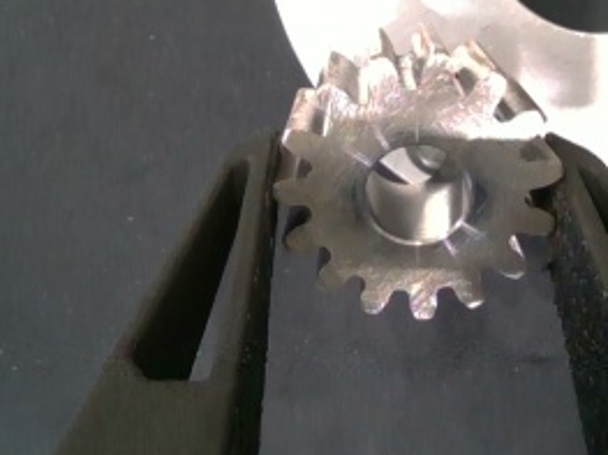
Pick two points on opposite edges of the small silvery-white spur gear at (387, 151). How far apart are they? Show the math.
Real size ≈ 4.1 cm
Edge pixels: (319, 83), (512, 276)
Size in pixels = sqrt((512 - 319)^2 + (276 - 83)^2) = 273 px
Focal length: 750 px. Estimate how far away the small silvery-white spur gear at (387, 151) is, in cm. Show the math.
Distance from the camera = focal length * real size / size in pixels = 750 * 4.1 / 273 = 11.3 cm
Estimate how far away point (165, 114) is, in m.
0.170
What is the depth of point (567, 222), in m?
0.104
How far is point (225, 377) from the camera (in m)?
0.076
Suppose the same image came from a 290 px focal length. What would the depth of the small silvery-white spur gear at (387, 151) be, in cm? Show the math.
Distance from the camera = focal length * real size / size in pixels = 290 * 4.1 / 273 = 4.4 cm
